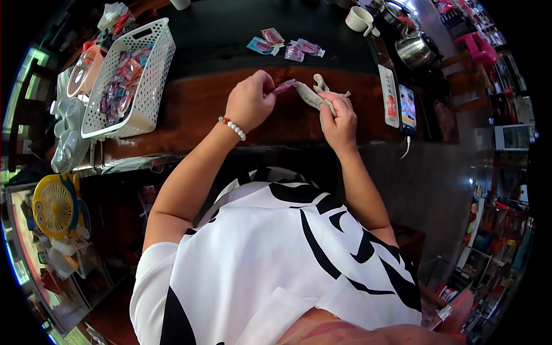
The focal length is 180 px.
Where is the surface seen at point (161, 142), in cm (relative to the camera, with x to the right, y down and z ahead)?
(-25.1, -7.8, 35.1)

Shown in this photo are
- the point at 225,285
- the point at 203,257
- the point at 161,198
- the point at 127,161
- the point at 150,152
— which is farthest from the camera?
the point at 127,161

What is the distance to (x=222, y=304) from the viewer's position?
0.447 feet

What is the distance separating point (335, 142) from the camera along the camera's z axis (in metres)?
0.326

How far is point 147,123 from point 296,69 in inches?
13.98

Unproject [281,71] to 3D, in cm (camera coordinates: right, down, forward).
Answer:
(2.7, -24.6, 36.3)

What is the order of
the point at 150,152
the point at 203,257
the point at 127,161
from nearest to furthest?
1. the point at 203,257
2. the point at 150,152
3. the point at 127,161

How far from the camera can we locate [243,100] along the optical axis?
0.883ft

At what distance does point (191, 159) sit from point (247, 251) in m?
0.169

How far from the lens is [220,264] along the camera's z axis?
175 mm

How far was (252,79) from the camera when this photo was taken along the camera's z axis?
0.270 m

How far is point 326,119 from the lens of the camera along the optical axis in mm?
318

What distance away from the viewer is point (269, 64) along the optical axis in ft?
1.206

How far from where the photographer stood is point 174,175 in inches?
10.20

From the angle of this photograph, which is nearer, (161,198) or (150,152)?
(161,198)

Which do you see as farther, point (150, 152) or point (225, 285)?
point (150, 152)

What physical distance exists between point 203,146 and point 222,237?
0.493 feet

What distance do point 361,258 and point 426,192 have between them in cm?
158.8

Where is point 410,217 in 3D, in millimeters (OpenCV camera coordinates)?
(1255, 369, 1189)

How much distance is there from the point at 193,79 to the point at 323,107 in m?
0.328

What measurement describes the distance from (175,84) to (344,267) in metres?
0.538

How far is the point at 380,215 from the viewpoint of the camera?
316 mm
